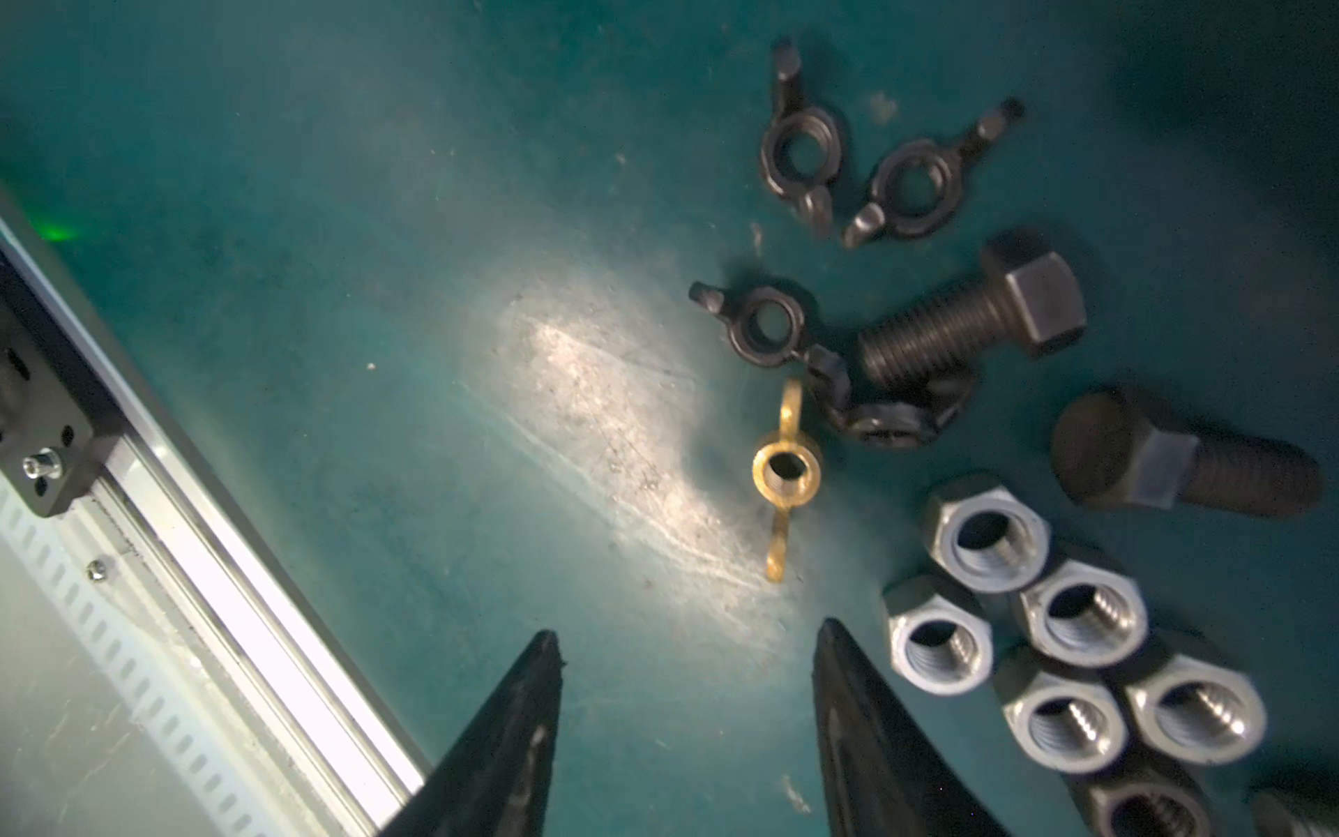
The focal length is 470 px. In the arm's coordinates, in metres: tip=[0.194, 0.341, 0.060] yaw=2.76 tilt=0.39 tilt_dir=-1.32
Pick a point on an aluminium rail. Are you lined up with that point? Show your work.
Aluminium rail: at (218, 566)
Where the gripper would land: (721, 563)
Offset right in the image: about -0.211 m
Offset up in the image: about -0.028 m
Image right, in the arm's axes = (cos(yaw), sin(yaw)) = (cos(2.76), sin(2.76)) = (-0.928, 0.372)
Image up, in the arm's axes = (-sin(yaw), cos(yaw)) = (-0.372, -0.928)
Move = offset right * image right + offset up * image up = -0.211 * (-0.928, 0.372) + (-0.028) * (-0.372, -0.928) = (0.206, -0.053) m
Target = tip + move = (0.194, 0.341) + (0.206, -0.053) = (0.400, 0.288) m
Distance to move = sqrt(0.206^2 + (-0.053)^2) = 0.213 m
Lined up (within 0.02 m)? 0.213 >= 0.02, so no
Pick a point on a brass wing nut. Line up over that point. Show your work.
Brass wing nut: at (784, 471)
Where the gripper would land: (721, 563)
Offset right in the image: about 0.017 m
Offset up in the image: about 0.028 m
Image right, in the arm's axes = (cos(yaw), sin(yaw)) = (cos(2.76), sin(2.76)) = (-0.928, 0.372)
Image up, in the arm's axes = (-sin(yaw), cos(yaw)) = (-0.372, -0.928)
Move = offset right * image right + offset up * image up = 0.017 * (-0.928, 0.372) + 0.028 * (-0.372, -0.928) = (-0.026, -0.020) m
Target = tip + move = (0.194, 0.341) + (-0.026, -0.020) = (0.168, 0.321) m
Distance to move = sqrt((-0.026)^2 + (-0.020)^2) = 0.033 m
Lined up to begin with (within 0.02 m)? 0.033 >= 0.02, so no
